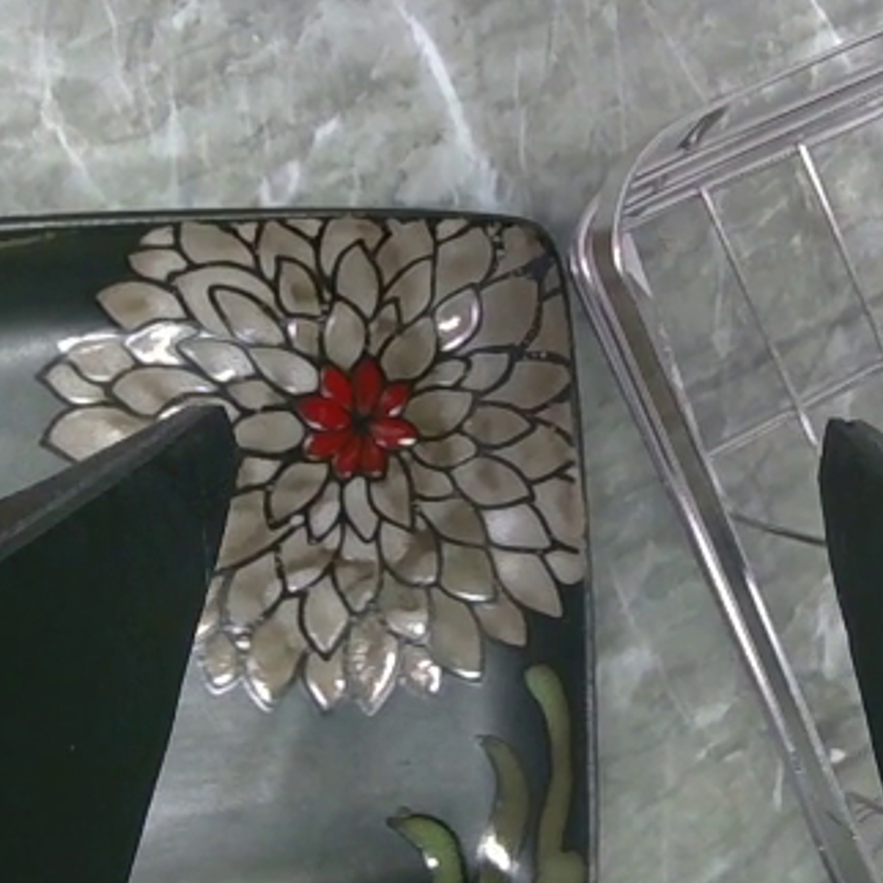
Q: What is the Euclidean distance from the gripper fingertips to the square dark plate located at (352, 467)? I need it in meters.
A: 0.13 meters
